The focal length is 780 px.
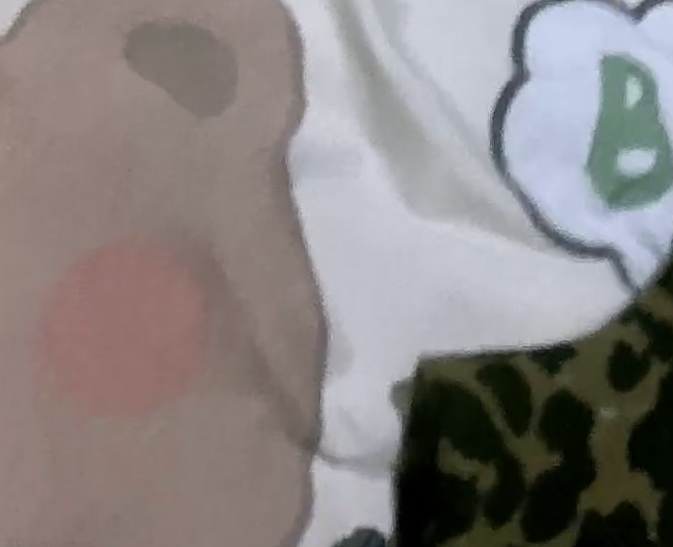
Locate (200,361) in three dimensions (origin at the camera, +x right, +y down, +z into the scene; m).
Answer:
(-0.031, 0.019, 0.171)

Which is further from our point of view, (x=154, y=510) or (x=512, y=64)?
(x=512, y=64)

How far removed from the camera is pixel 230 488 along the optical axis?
6.54 inches

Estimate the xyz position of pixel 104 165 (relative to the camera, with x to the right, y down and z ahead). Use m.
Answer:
(-0.055, -0.026, 0.175)

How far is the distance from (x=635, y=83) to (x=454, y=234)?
0.255 ft

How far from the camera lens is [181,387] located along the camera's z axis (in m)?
0.17

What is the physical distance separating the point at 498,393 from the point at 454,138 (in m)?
0.07

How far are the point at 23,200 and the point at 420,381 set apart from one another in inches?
3.98

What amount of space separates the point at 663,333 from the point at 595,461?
39mm

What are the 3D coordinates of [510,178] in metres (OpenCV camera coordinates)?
(0.044, -0.025, 0.198)

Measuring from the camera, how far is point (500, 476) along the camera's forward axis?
16.5cm

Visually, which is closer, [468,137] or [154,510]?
[154,510]

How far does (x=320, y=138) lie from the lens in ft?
0.62

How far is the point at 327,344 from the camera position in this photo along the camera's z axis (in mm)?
179

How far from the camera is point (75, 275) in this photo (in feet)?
0.55

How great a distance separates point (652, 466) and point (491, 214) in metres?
0.08

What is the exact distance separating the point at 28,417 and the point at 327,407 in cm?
6.8

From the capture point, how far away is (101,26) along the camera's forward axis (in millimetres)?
181

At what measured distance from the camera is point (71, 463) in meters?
0.16

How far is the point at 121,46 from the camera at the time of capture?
182mm
